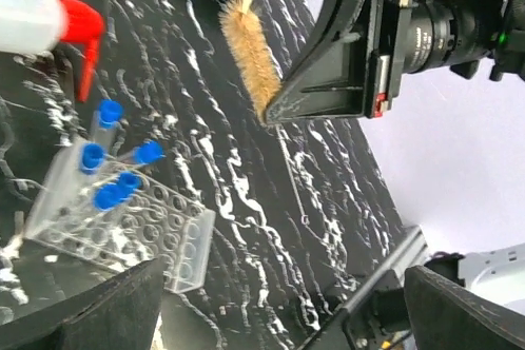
Vertically in the image, from the tube rack at 125,232 to the brush at 252,51: up or down? Answer: up
Would a person carrying the translucent red-capped bottle at 4,6 over to the brush at 252,51 have to move it toward the right or the left side of the photo? Answer: right
What lateral direction should the gripper take to approach the tube rack at 125,232? Answer: left
